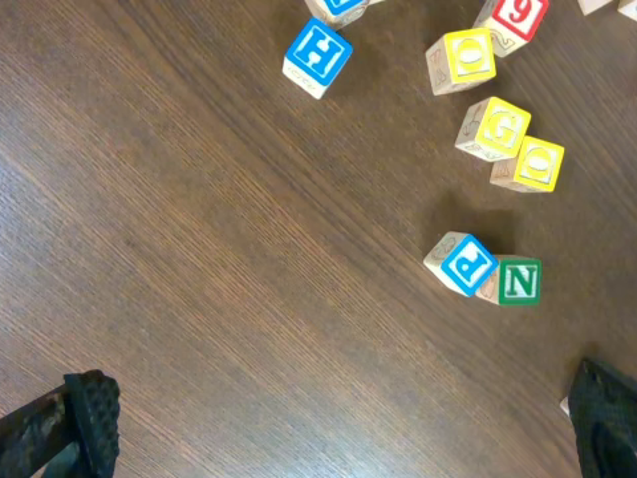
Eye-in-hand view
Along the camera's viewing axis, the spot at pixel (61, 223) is 11 in out.
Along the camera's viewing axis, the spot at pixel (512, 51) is 11 in out.
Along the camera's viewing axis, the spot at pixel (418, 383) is 12 in out.
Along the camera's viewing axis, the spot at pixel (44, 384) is 11 in out.
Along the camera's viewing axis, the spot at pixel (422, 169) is 12 in out.
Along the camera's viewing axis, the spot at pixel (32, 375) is 11 in out.
